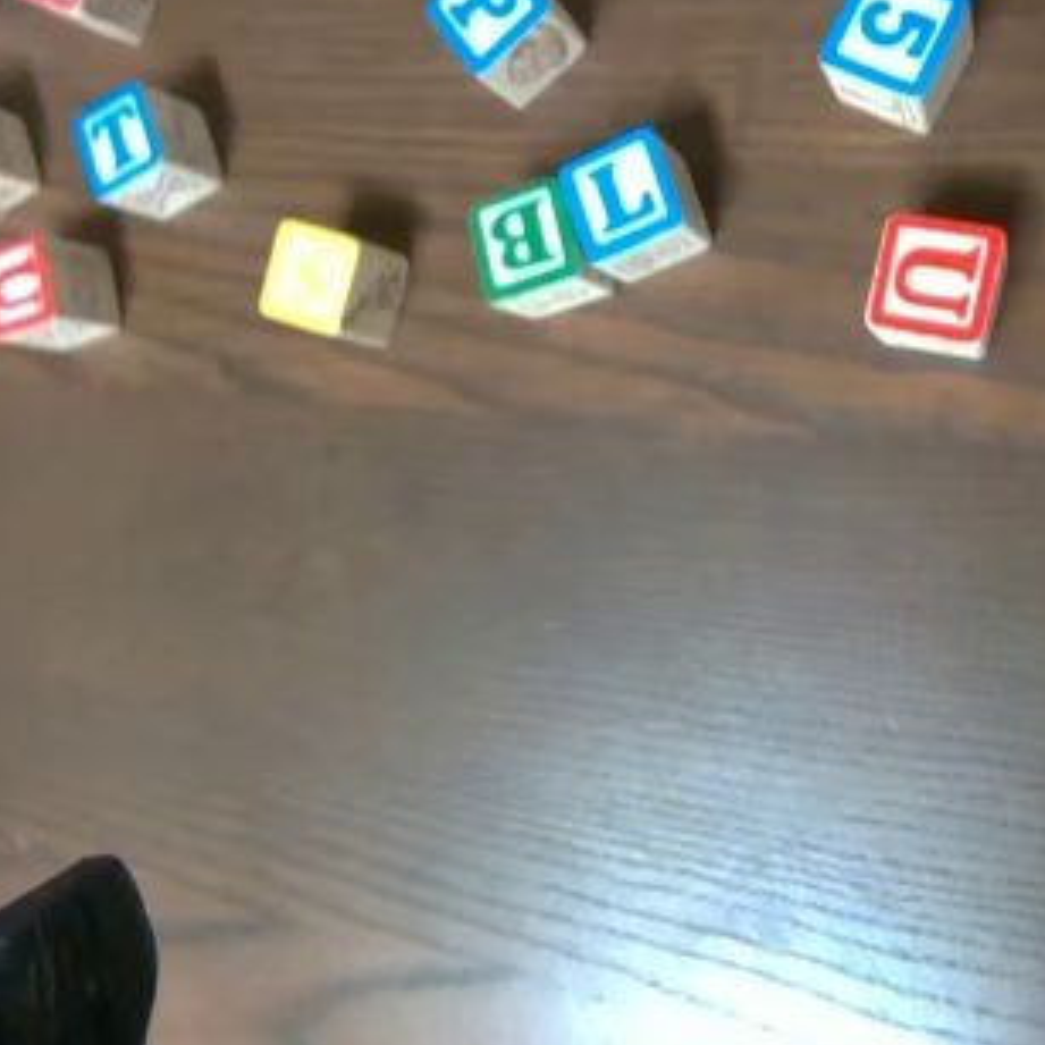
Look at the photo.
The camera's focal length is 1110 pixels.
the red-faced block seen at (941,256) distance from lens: 27.9 cm
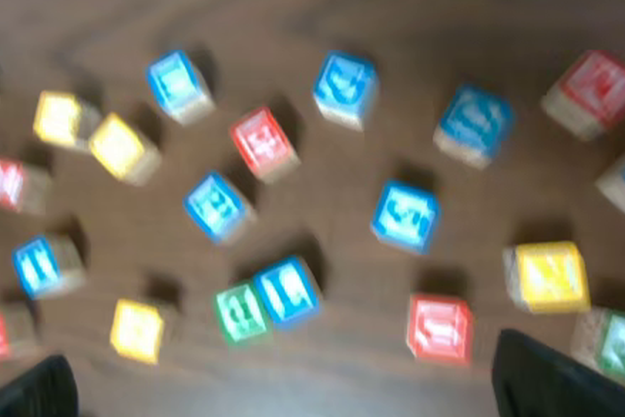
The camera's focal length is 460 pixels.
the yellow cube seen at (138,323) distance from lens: 30.0 cm
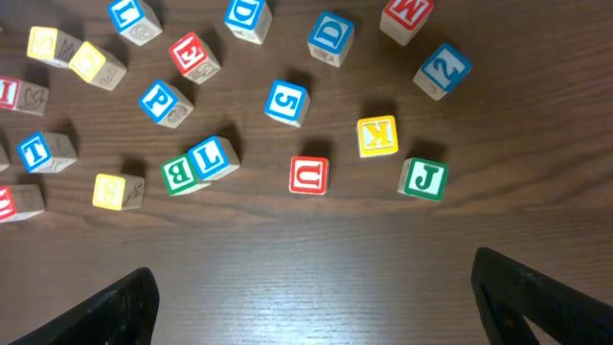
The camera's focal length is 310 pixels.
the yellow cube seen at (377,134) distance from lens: 25.2 cm
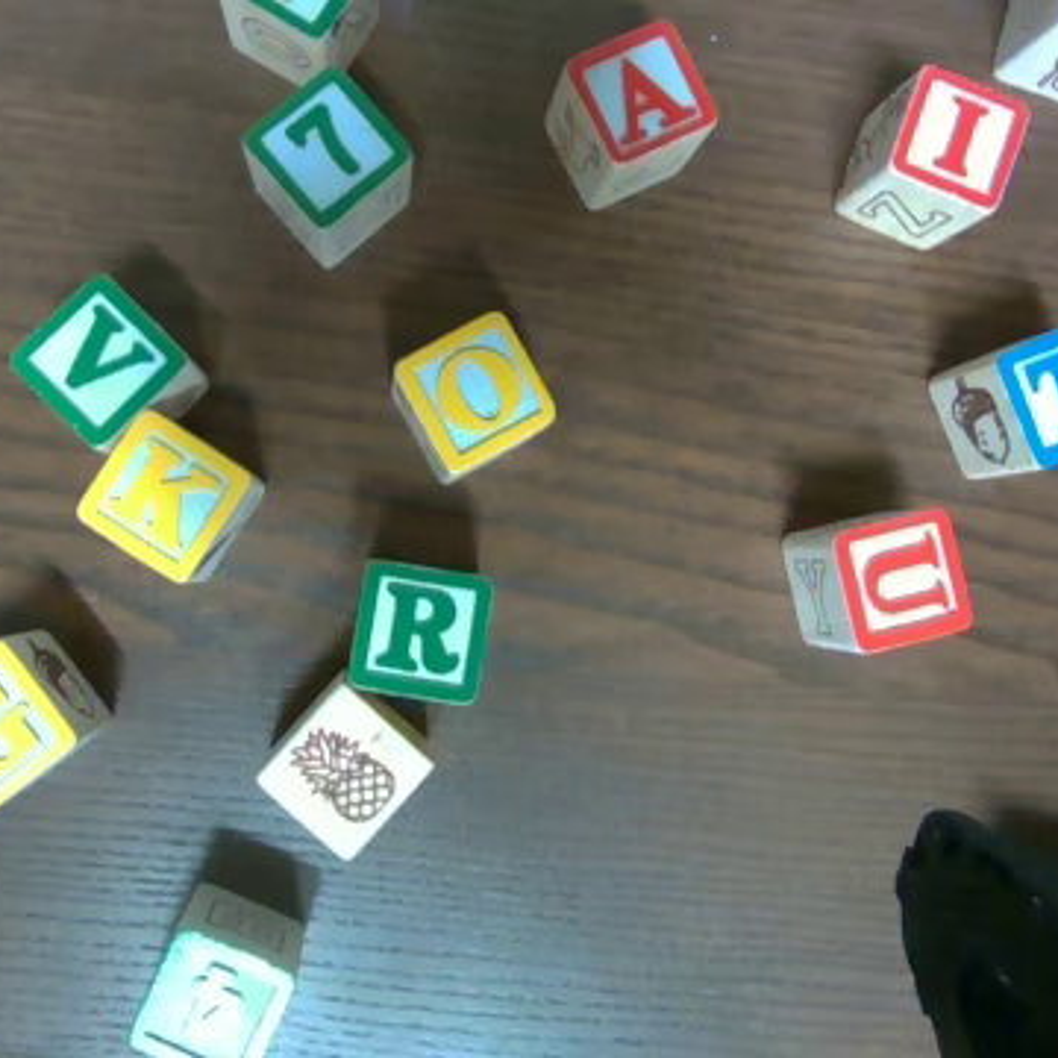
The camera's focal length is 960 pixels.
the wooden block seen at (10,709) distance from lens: 21.4 cm
